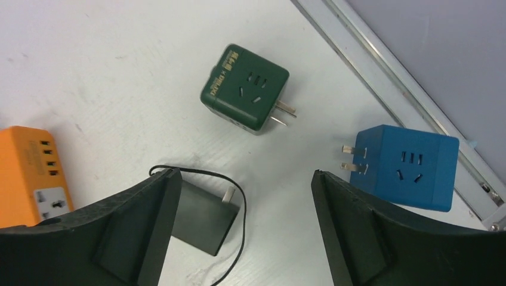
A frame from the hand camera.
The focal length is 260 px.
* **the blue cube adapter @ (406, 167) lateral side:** Right
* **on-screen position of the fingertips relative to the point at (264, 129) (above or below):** Below
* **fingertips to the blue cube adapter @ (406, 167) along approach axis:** 0.029 m
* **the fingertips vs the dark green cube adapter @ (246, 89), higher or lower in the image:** Lower
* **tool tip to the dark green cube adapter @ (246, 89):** 0.083 m
